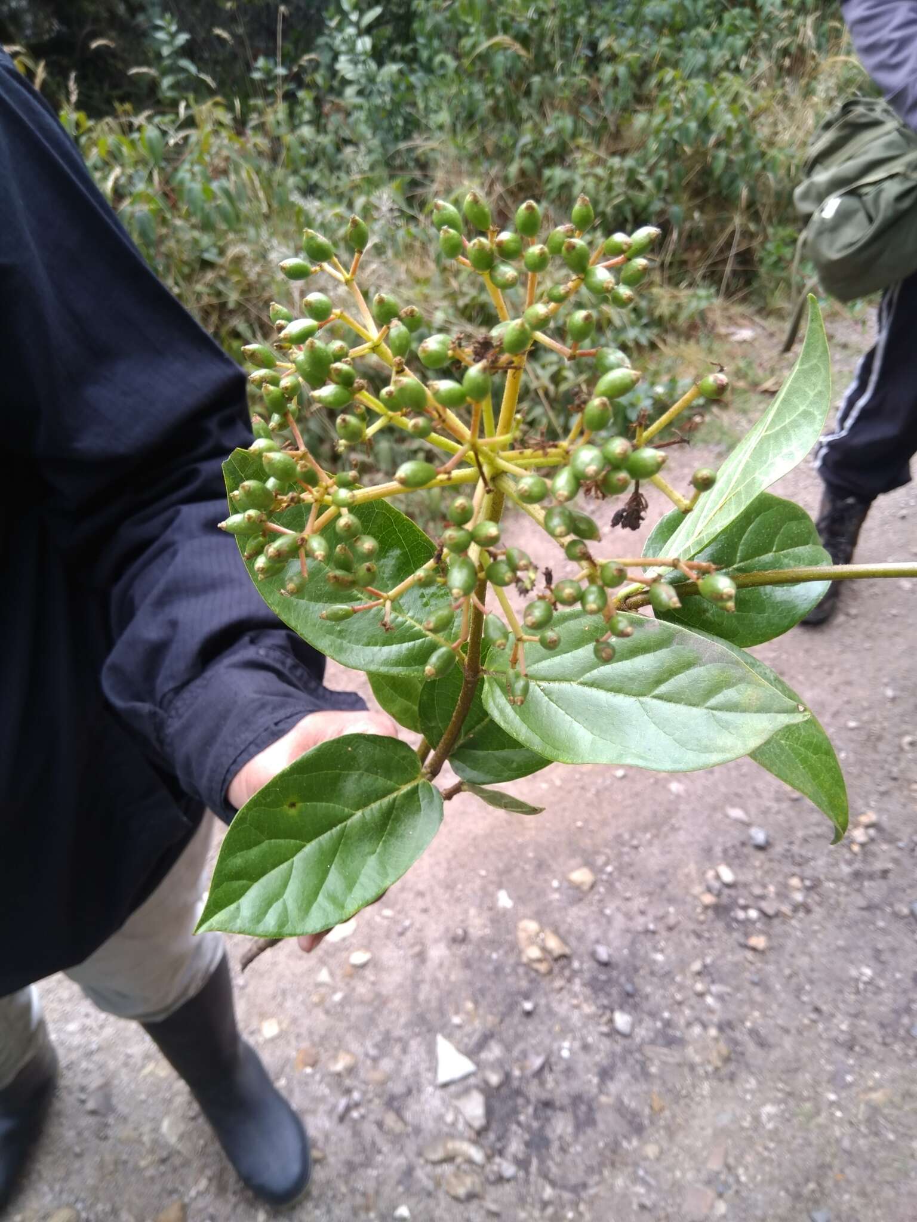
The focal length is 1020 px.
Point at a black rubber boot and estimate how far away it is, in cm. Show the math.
Pixel: (236, 1094)
Opposite edges: (187, 1003), (295, 1202)
Span in pixels = √((295 − 187)² + (1202 − 1003)²) = 226 px
True span ≈ 31.0 cm
Distance from the camera = focal length × true span ÷ span in pixels = 1020 × 31.0 ÷ 226 = 139.9 cm
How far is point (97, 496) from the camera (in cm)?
96.2
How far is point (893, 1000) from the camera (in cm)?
150.7
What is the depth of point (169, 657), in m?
0.884
